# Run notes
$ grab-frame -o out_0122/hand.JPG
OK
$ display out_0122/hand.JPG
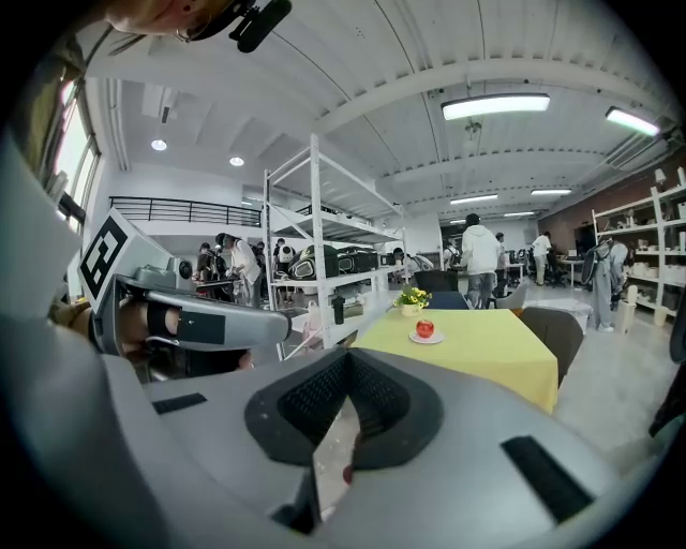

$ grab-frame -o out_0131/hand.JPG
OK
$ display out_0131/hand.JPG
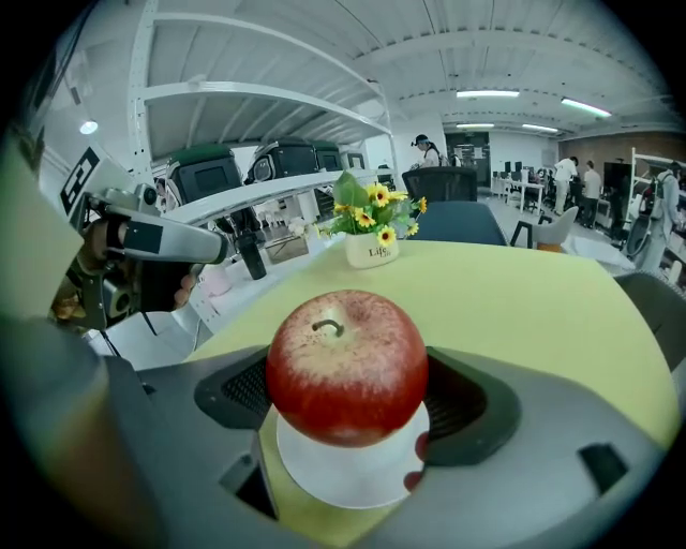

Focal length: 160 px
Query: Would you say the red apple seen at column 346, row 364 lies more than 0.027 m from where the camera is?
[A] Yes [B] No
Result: [A] Yes
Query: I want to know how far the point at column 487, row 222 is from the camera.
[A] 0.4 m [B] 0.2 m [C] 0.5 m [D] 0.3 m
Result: [C] 0.5 m
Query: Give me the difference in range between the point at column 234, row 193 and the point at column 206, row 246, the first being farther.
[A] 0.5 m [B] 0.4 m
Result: [B] 0.4 m
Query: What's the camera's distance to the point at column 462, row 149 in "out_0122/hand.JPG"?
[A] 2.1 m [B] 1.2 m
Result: [A] 2.1 m
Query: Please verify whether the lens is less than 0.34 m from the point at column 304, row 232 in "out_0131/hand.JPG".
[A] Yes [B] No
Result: [B] No
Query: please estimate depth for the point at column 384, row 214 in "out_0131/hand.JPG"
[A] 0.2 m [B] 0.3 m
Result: [B] 0.3 m
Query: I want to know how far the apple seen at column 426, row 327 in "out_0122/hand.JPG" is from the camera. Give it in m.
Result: 0.7 m
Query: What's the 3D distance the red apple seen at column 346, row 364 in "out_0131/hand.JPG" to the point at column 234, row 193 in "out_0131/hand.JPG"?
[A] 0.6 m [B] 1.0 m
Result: [A] 0.6 m
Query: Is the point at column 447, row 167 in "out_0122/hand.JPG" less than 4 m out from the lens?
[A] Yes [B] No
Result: [A] Yes
